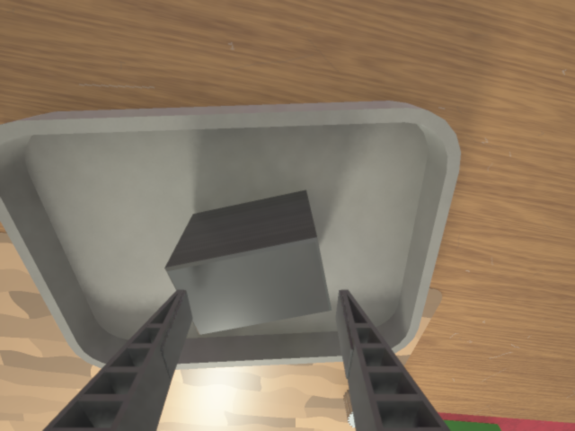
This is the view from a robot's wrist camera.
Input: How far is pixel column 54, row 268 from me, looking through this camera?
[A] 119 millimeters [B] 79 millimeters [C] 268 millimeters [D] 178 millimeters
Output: [D]
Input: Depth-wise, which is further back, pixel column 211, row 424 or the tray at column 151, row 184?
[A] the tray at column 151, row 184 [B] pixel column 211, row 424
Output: [B]
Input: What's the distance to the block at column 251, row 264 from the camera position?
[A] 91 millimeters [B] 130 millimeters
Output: [B]
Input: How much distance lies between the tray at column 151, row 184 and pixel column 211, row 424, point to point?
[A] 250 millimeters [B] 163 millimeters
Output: [A]
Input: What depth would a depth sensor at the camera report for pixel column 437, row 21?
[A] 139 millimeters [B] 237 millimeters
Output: [A]
